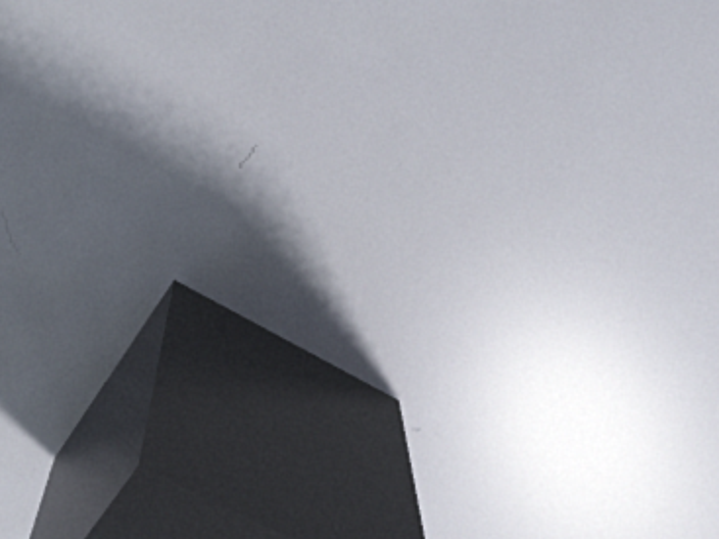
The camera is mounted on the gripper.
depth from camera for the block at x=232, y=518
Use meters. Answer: 0.135
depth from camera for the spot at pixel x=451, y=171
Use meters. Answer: 0.169
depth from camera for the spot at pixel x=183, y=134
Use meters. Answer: 0.161
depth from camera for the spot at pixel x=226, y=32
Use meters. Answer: 0.153
